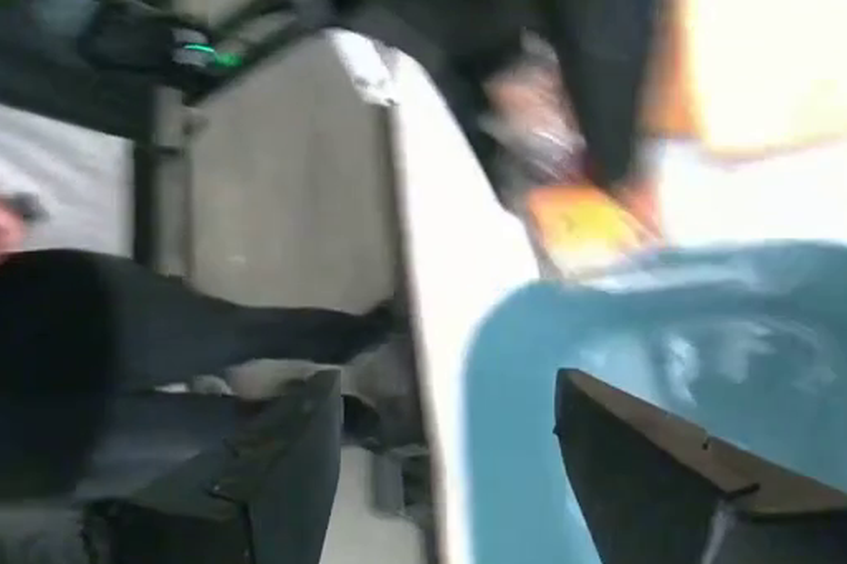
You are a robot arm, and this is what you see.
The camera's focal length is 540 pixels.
Is the teal bin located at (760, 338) to your left, gripper-wise?
=> no
I want to know how far the teal bin is from the camera.
=> 29.9 centimetres
